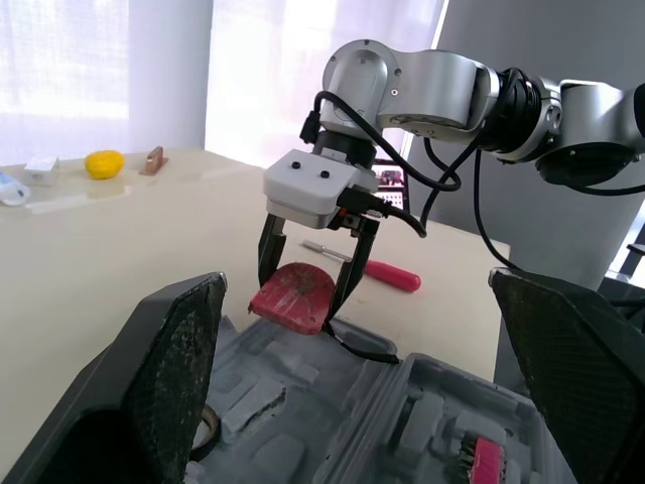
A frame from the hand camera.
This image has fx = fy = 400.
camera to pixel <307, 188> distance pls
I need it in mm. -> about 231 mm
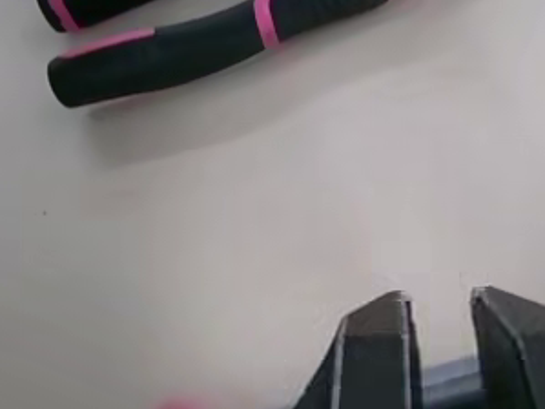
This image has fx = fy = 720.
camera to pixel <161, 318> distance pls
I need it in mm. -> about 158 mm
